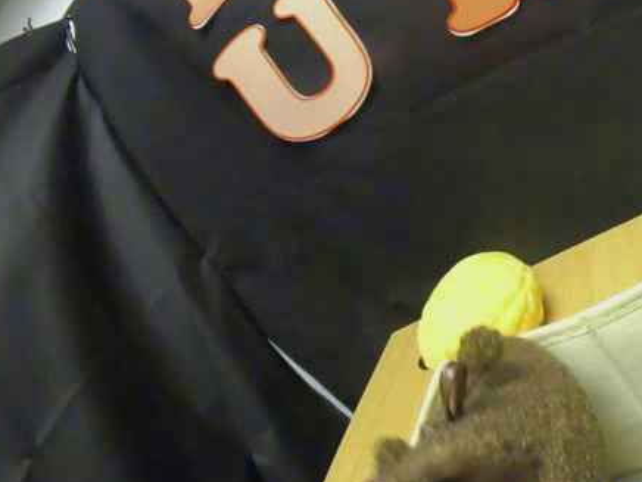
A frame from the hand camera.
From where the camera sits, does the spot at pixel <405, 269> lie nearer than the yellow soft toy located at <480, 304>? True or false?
False
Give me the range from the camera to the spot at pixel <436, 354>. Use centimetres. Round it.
56 centimetres
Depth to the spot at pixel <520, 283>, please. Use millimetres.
525 millimetres
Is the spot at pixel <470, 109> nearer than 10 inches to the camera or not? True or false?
False
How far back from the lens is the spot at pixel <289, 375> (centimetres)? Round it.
109 centimetres
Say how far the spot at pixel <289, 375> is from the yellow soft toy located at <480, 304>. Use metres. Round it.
0.68 metres
